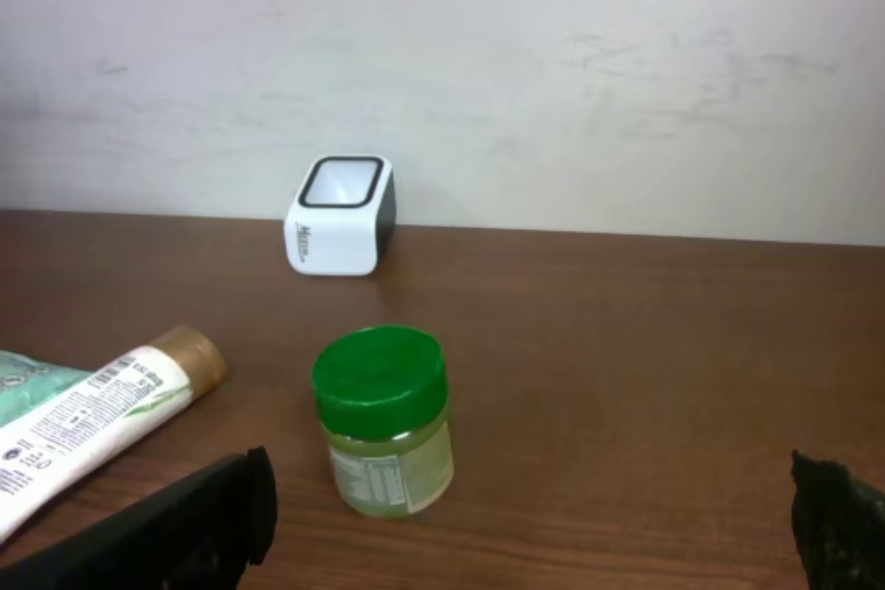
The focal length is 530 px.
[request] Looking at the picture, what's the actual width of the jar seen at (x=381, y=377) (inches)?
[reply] 2.4
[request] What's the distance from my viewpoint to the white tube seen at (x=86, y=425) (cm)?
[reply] 29.7
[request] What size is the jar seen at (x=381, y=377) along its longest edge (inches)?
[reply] 4.0
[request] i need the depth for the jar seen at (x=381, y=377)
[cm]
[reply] 25.9
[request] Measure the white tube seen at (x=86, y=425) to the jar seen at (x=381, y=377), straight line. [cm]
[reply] 18.4
